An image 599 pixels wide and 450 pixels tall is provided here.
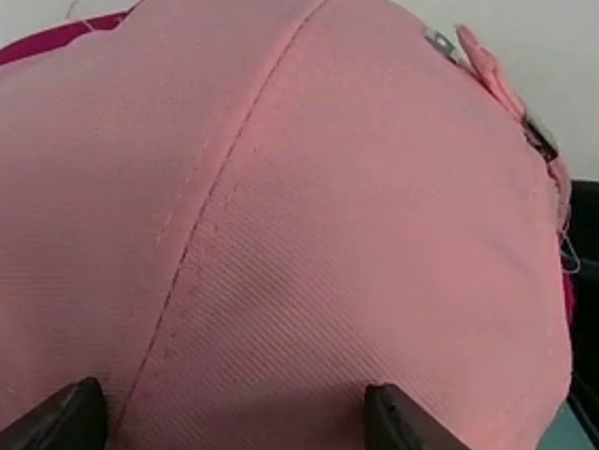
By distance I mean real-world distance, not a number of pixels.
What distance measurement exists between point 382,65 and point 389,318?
5.2 centimetres

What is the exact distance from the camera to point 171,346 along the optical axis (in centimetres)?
14.4

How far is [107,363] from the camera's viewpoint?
0.14 meters

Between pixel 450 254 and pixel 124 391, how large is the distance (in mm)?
65

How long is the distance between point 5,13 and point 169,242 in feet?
0.81

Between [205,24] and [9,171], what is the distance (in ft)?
0.16

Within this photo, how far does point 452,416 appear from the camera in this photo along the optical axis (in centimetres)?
15.6

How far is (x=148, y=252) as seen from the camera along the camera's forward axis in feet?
0.48

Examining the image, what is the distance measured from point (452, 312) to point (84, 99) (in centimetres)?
8.1

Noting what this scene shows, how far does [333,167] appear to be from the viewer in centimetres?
15.4

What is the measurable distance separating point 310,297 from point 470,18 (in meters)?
0.34

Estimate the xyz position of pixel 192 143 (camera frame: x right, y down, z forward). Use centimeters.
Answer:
(-1.9, -1.4, 15.1)

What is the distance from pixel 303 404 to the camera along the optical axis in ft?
0.48

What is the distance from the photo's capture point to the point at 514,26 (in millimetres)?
467

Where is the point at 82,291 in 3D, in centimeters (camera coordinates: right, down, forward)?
(-3.9, 1.2, 14.8)

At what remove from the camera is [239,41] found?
165 millimetres

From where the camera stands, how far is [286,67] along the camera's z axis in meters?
0.16

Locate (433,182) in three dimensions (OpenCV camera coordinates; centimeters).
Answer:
(2.5, -0.8, 16.2)
